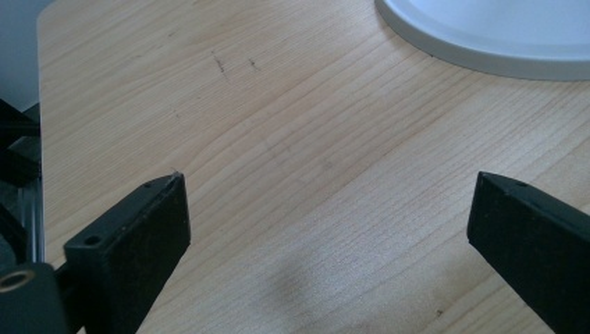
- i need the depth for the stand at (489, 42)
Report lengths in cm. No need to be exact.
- Approx. 15 cm
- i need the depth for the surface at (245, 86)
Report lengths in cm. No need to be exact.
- Approx. 20 cm
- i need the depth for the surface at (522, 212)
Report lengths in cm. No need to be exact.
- Approx. 7 cm
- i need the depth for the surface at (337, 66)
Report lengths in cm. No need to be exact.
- Approx. 19 cm
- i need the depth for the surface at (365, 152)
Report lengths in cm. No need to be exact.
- Approx. 15 cm
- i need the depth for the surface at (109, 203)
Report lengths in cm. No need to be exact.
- Approx. 18 cm
